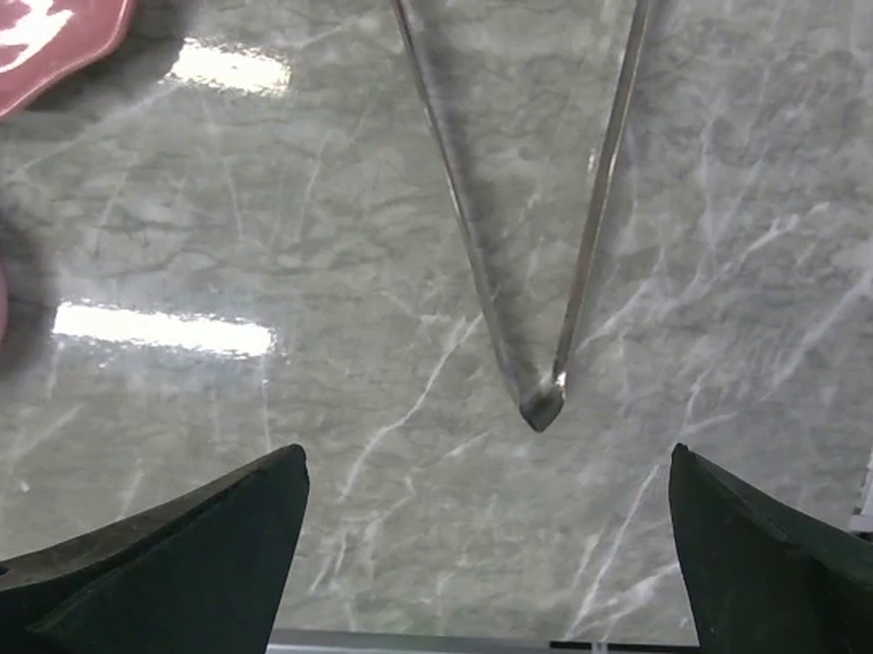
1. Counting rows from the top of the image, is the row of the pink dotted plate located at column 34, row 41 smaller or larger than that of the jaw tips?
Smaller.
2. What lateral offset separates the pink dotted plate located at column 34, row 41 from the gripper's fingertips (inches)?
Left 6.8 inches.
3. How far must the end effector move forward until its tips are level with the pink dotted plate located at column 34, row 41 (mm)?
164 millimetres.
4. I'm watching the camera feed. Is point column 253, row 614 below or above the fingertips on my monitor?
Below.
